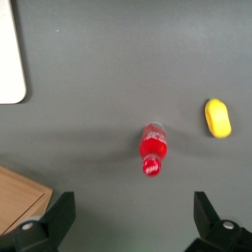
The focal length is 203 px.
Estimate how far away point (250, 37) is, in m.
0.409
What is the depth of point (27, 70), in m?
0.448
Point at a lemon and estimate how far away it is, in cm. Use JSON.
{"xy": [218, 118], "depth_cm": 40.4}
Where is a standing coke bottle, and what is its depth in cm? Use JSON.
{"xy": [153, 148], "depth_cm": 33.6}
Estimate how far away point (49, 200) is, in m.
0.529
